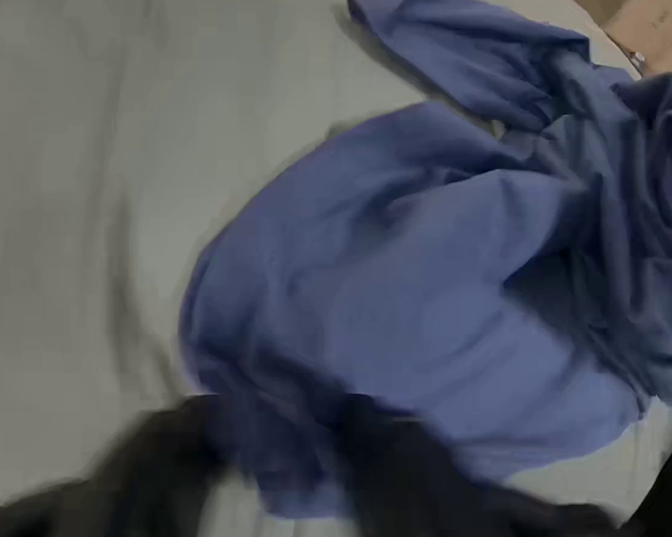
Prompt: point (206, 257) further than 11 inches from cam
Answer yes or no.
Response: No.

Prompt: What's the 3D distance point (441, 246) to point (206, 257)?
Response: 3 inches.

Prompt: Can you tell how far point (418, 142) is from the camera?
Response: 6 inches.

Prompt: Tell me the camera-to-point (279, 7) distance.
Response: 7 inches.

